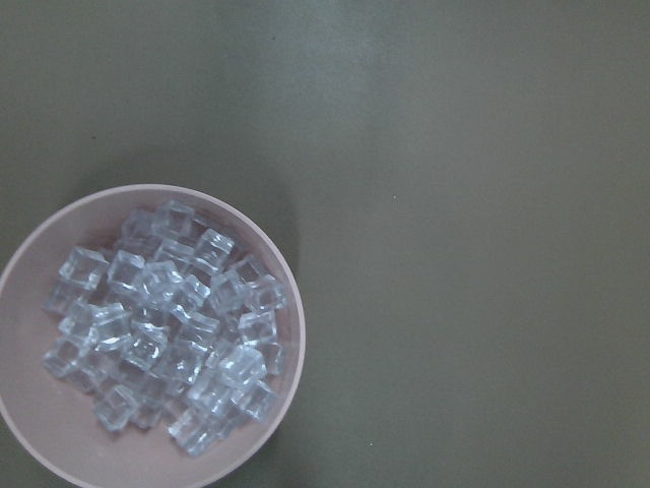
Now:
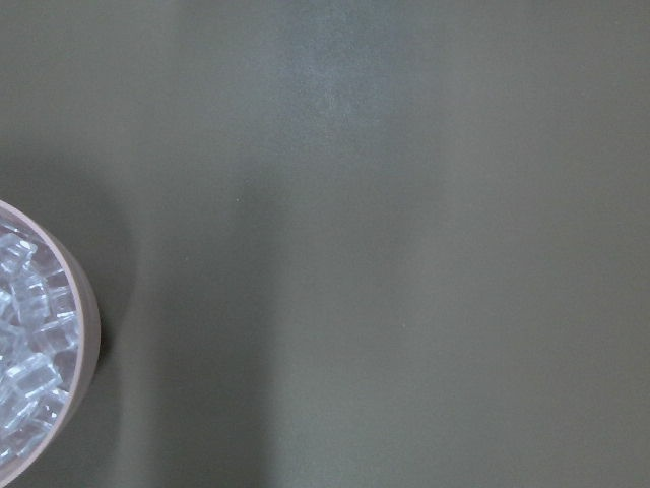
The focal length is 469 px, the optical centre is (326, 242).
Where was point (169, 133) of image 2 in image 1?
[329, 128]
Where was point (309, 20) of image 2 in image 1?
[467, 19]
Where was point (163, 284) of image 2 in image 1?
[324, 276]
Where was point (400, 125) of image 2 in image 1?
[550, 130]
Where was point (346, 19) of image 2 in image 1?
[503, 20]
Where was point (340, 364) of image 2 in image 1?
[487, 356]
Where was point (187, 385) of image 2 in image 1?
[346, 372]
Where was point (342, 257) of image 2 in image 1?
[492, 256]
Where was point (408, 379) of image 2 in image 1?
[548, 371]
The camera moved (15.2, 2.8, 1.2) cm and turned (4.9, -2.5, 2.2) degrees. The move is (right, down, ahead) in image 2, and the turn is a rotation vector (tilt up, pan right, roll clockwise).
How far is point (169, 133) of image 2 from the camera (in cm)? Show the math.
Match in image 1: (329, 128)
Lens distortion: small
Corrected for the turn = (329, 128) rotated by (-4.9, 2.5, -2.2) degrees = (346, 169)
Disparity in x = 346 − 169 = 177 px
Pixels from centre = 346 − 326 = 20 px
Depth = (focal length × move right − pixels from centre × move ahead) ÷ disparity = (469 × 15.2 − 20 × 1.2) ÷ 177 = (7128.8 − 24) ÷ 177 = 7104.8 ÷ 177 = 40.1 cm
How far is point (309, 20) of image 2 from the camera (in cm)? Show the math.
Match in image 1: (467, 19)
Lens distortion: small
Corrected for the turn = (467, 19) rotated by (-4.9, 2.5, -2.2) degrees = (476, 58)
Disparity in x = 476 − 309 = 167 px
Pixels from centre = 476 − 326 = 150 px
Depth = (focal length × move right − pixels from centre × move ahead) ÷ disparity = (469 × 15.2 − 150 × 1.2) ÷ 167 = (7128.8 − 180) ÷ 167 = 6948.8 ÷ 167 = 41.6 cm
